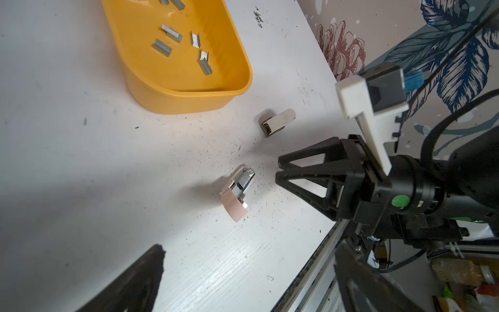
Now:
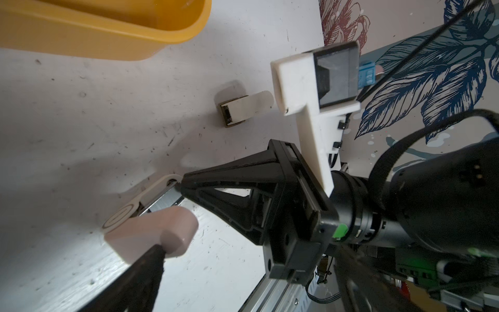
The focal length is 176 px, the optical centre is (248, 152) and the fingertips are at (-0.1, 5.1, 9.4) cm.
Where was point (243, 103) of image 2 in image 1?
[276, 119]
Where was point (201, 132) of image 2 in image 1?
[254, 142]
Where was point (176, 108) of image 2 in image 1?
[239, 130]
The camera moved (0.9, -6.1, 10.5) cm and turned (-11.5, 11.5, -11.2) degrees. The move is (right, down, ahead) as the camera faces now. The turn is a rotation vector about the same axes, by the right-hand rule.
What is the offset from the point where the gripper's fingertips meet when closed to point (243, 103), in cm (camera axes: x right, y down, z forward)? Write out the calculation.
Match in image 1: (276, 119)
Lens distortion: small, but non-square pixels can throw off triangulation
Depth ≈ 19.4 cm
Right of the camera ≈ -0.6 cm
Down from the camera ≈ -5.0 cm
Offset = (right, down, depth) − fingertips = (-0.6, -5.0, 19.4) − (-0.1, 5.1, 9.4) = (-0.5, -10.1, 10.0) cm
Would closing now pinch that exact spot? no
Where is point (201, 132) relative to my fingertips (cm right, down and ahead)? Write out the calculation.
Match in image 1: (254, 142)
Lens distortion: small
Corrected for the turn = (254, 142) rotated by (11.5, -11.5, 11.2) degrees = (224, 103)
Disparity in y = 103 − 132 = -29 px
Pixels from centre = 103 − 152 = -49 px
Depth = (focal length × move down − pixels from centre × move ahead) / disparity = (176 × (-6.1) − (-49) × 10.5) / (-29) = (-1073.6 − (-514.5)) / (-29) = -559.1 / (-29) = 19.3 cm
Right of the camera ≈ -5.1 cm
Down from the camera ≈ -2.0 cm
Offset = (right, down, depth) − fingertips = (-5.1, -2.0, 19.3) − (-0.1, 5.1, 9.4) = (-5.0, -7.1, 9.9) cm
Would closing now pinch that exact spot? no
